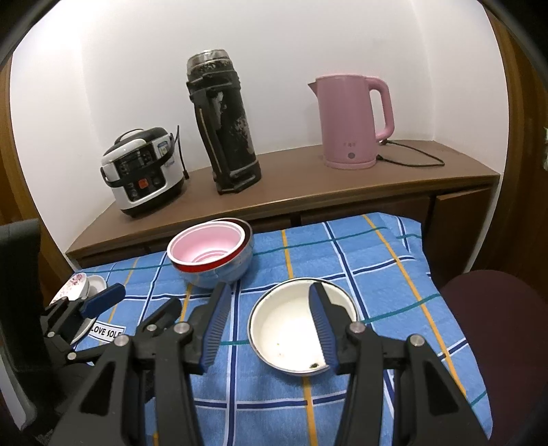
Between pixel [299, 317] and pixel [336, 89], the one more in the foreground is pixel [299, 317].
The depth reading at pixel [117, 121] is 588 mm.
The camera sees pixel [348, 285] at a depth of 259 mm.
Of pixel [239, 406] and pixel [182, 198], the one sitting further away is pixel [182, 198].
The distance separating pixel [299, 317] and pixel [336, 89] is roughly 453 mm.
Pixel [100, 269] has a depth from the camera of 401 mm.
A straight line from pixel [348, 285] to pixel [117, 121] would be 939 mm long.
